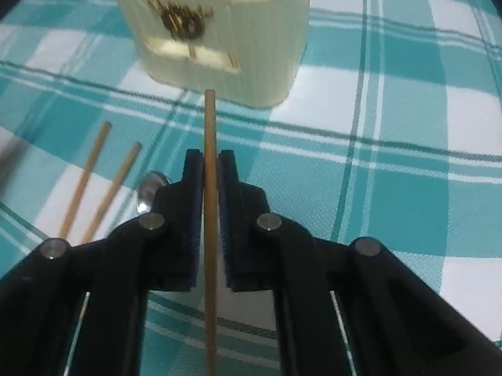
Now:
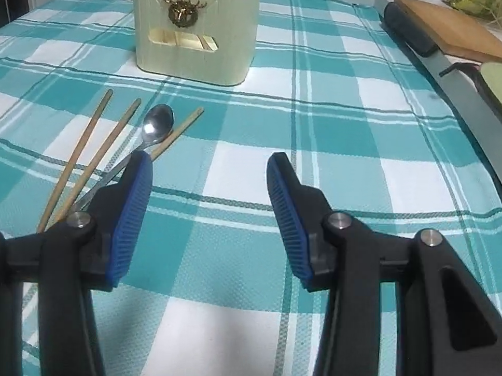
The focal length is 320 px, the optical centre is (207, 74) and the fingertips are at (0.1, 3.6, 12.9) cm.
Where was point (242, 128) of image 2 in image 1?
[272, 199]
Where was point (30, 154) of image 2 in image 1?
[22, 224]
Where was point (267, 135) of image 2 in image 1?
[304, 212]
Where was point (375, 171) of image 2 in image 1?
[432, 280]
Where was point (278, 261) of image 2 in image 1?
out of view
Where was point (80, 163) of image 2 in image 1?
[68, 242]
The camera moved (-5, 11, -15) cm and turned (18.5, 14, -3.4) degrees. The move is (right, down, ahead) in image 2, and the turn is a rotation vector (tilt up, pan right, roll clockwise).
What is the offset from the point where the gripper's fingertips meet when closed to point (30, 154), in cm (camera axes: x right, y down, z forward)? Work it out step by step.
Same point in image 1: (22, 224)
Lens distortion: too large to triangulate
Estimated depth ≈ 28.5 cm
Right of the camera ≈ -18.3 cm
Down from the camera ≈ 8.3 cm
Offset = (right, down, depth) - fingertips = (-18.3, 8.3, 28.5) - (0.1, 3.6, 12.9) = (-18.4, 4.7, 15.6) cm
If I closed now, would that point be between the fingertips? no
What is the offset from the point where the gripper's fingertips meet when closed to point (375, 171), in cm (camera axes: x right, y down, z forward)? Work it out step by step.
Same point in image 1: (432, 280)
Lens distortion: too large to triangulate
Estimated depth ≈ 28.1 cm
Right of the camera ≈ 17.0 cm
Down from the camera ≈ 9.9 cm
Offset = (right, down, depth) - fingertips = (17.0, 9.9, 28.1) - (0.1, 3.6, 12.9) = (16.9, 6.3, 15.2) cm
If I closed now, would that point be between the fingertips? no
